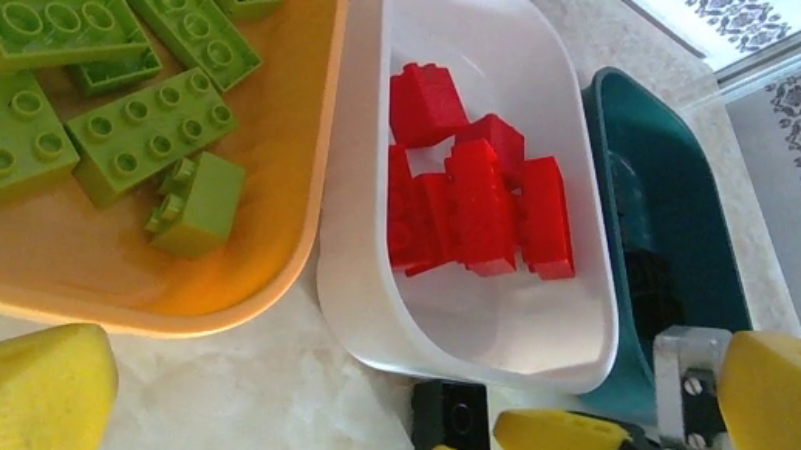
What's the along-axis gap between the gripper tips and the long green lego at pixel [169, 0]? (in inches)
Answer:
8.0 inches
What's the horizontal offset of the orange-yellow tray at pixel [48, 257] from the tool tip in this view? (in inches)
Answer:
Left 5.1 inches
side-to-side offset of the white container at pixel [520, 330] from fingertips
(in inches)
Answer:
Right 2.4 inches
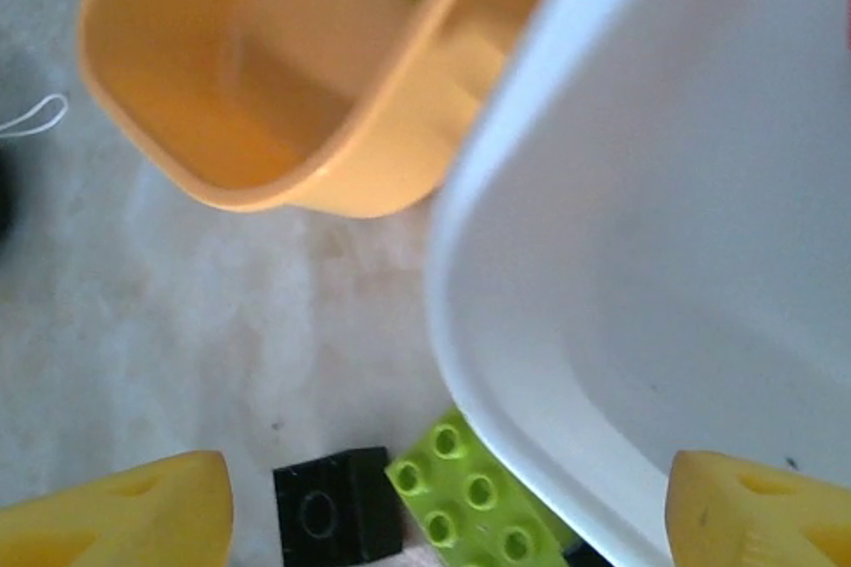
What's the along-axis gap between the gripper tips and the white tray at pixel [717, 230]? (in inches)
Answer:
3.7 inches
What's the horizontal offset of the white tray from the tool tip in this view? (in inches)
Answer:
Right 2.8 inches
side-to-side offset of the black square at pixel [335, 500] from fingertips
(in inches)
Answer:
Left 1.3 inches
